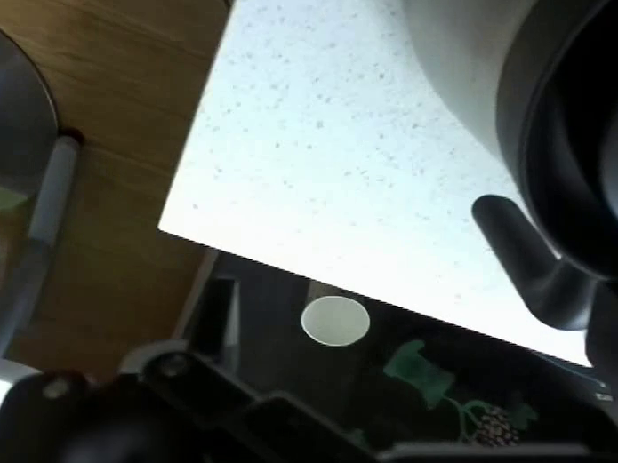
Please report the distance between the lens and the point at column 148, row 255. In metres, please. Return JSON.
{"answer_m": 1.523}
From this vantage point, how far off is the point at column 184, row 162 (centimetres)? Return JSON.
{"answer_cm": 40.0}
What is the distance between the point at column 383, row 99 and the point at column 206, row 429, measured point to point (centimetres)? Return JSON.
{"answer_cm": 30.9}
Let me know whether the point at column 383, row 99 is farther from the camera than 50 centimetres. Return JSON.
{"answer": false}
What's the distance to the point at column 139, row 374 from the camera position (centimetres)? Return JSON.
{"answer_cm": 11.5}
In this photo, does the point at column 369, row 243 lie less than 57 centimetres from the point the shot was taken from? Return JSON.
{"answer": true}
